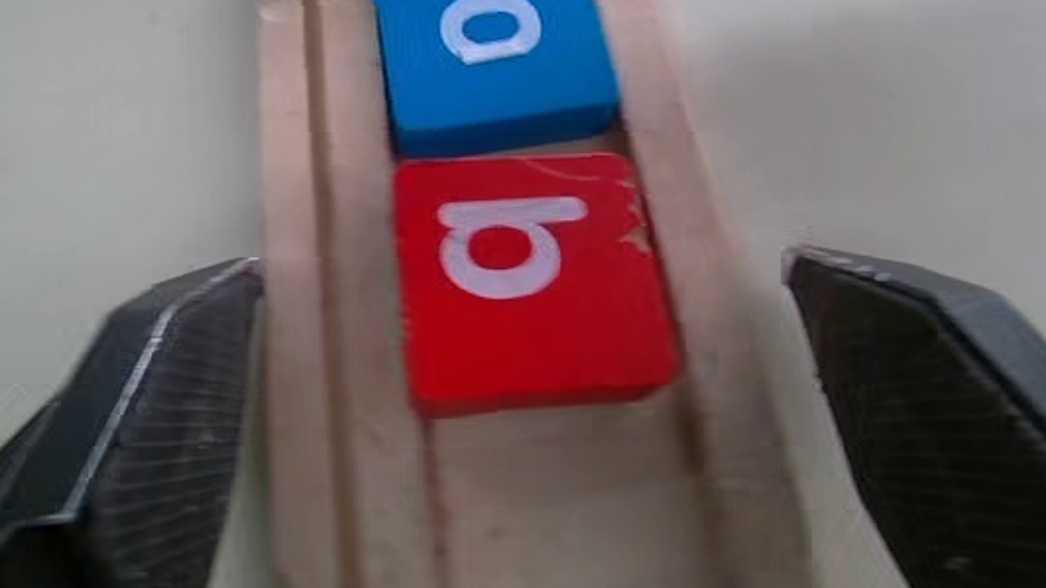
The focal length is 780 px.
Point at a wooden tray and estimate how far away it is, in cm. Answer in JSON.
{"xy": [602, 551], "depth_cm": 8.6}
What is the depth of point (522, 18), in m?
0.110
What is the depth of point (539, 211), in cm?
9.5
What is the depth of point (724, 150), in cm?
10.9
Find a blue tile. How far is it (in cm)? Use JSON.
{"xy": [494, 40], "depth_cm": 10.8}
